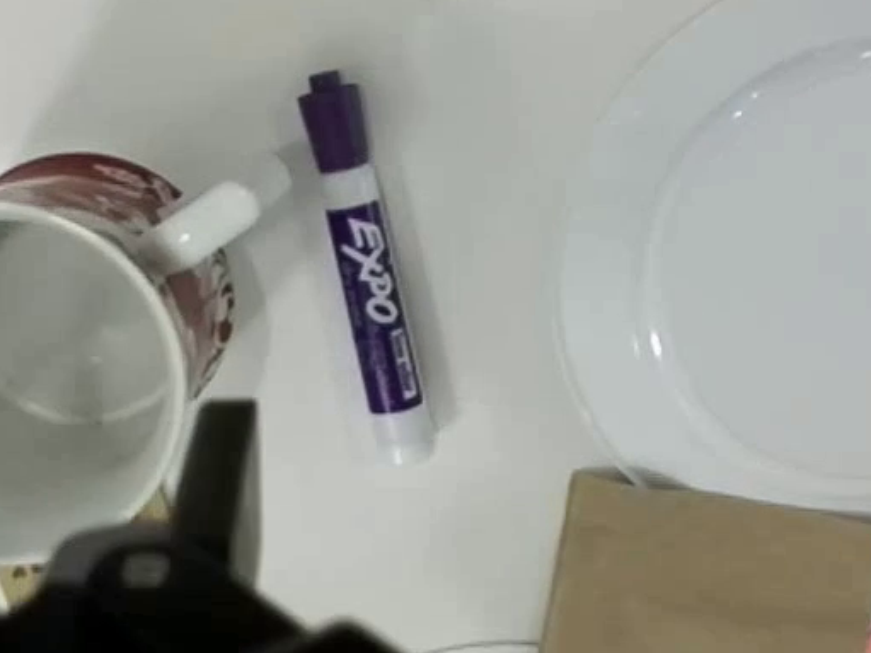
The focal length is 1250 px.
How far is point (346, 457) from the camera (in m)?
0.405
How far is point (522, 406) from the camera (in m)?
0.399
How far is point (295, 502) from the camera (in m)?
0.409
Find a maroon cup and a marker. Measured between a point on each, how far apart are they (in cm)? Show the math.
Maroon cup: at (5, 370), depth ≈ 39.3 cm
Marker: at (375, 275), depth ≈ 37.6 cm
Offset in the image plane ≈ 12.0 cm
Depth offset = 39.3 - 37.6 = 1.7 cm
Straight-line distance = √(offset in the image plane² + depth offset²) = √(12.0² + 1.7²) = 12.1 cm
